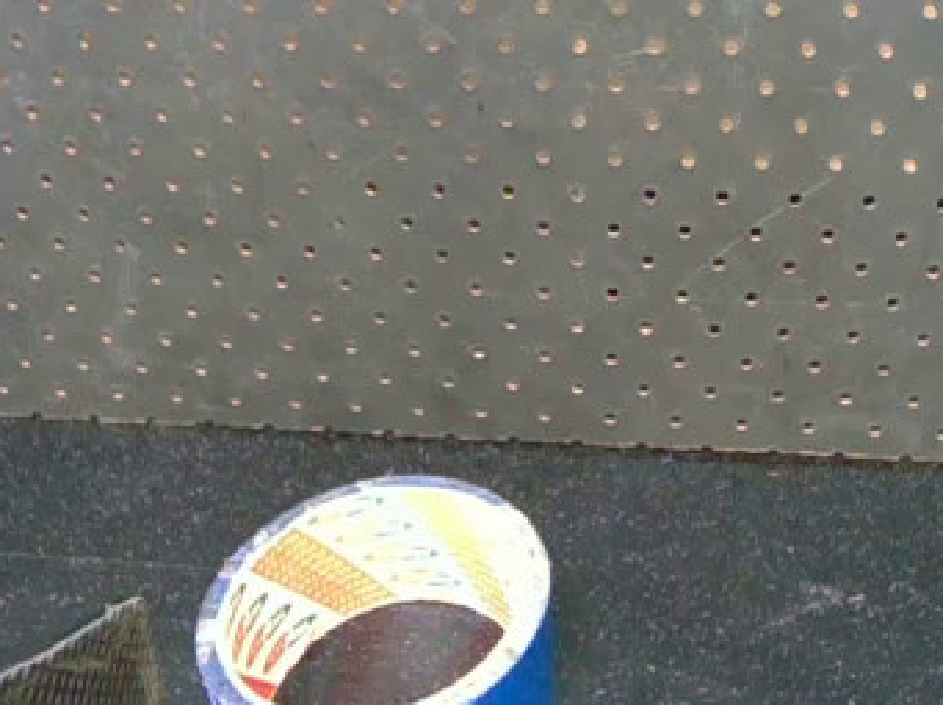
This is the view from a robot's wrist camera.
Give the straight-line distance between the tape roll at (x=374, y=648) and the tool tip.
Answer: 20.3 cm
